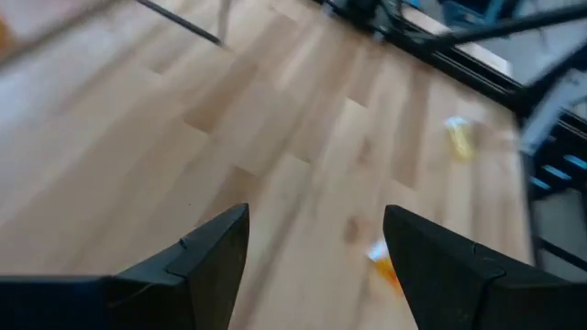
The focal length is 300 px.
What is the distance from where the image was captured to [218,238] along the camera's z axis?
7.6 cm

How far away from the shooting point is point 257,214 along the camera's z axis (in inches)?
12.47

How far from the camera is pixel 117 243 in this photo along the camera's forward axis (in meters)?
0.26

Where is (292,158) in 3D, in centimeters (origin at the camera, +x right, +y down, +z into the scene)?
(-0.4, -1.2, 36.6)

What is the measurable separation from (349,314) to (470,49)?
63.5cm

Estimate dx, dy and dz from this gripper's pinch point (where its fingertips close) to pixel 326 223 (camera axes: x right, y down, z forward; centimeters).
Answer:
(2.4, 4.4, 22.6)

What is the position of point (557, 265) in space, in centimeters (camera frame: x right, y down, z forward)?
(145.2, 54.3, 163.1)

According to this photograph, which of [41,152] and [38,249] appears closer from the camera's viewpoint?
[38,249]

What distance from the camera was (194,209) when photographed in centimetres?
29.9

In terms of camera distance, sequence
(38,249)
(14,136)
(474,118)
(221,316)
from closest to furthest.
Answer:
(221,316), (38,249), (14,136), (474,118)

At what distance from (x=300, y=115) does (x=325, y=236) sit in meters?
0.17

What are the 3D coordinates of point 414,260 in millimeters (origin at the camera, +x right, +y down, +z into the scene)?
(34, 27, 85)

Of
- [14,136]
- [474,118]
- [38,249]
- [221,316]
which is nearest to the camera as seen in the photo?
[221,316]

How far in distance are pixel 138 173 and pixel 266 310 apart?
0.18m

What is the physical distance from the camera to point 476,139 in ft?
1.65

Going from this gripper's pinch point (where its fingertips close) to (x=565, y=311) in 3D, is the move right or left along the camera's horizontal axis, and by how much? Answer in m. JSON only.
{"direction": "right", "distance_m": 0.030}

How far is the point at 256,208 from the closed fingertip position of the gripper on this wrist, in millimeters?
218

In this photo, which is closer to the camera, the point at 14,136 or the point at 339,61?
the point at 14,136

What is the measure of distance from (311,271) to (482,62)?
0.57 meters

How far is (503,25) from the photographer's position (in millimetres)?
490

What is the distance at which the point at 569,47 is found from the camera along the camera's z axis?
19.05 inches

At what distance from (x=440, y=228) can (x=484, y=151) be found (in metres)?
0.49

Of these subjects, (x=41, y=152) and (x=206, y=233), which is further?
(x=41, y=152)

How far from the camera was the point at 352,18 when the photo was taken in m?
0.55

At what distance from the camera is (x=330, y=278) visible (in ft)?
1.01

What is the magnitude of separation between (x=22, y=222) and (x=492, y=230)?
53.3 centimetres

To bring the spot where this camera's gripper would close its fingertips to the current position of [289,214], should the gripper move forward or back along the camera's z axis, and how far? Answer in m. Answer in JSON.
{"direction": "forward", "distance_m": 0.218}
